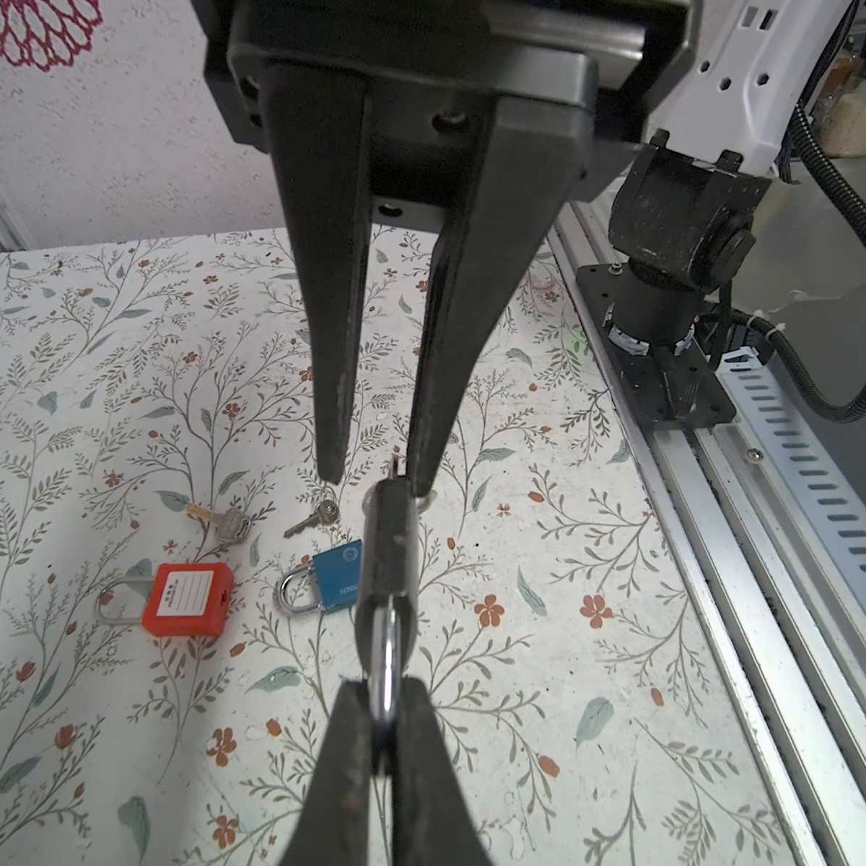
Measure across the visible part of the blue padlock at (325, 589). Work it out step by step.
Real size: about 3.5 cm
Endpoints: (314, 556), (333, 611)
Size in pixels = sqrt((333 - 314)^2 + (611 - 556)^2) = 58 px
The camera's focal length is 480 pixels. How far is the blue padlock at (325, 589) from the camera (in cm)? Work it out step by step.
Distance from the camera = focal length * real size / size in pixels = 480 * 3.5 / 58 = 29.0 cm
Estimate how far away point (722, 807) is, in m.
0.23
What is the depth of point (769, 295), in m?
0.45
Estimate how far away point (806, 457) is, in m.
0.34
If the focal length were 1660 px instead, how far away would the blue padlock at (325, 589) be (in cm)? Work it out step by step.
Distance from the camera = focal length * real size / size in pixels = 1660 * 3.5 / 58 = 100.2 cm
